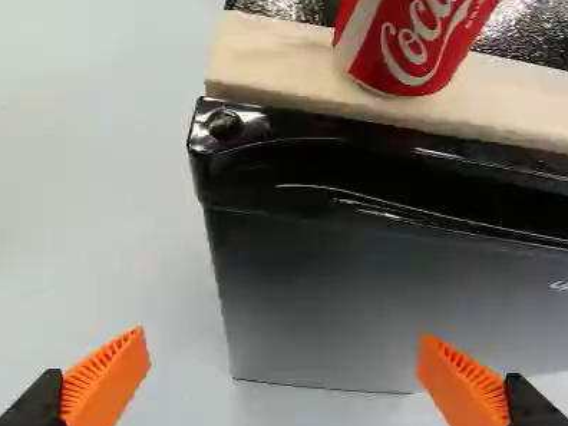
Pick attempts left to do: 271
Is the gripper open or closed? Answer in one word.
Open
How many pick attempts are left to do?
There are 271 pick attempts left to do.
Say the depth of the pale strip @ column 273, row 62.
Somewhere near 17.9 centimeters.
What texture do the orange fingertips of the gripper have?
The orange fingertips have a ridged texture with parallel grooves.
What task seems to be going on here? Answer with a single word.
Grasping
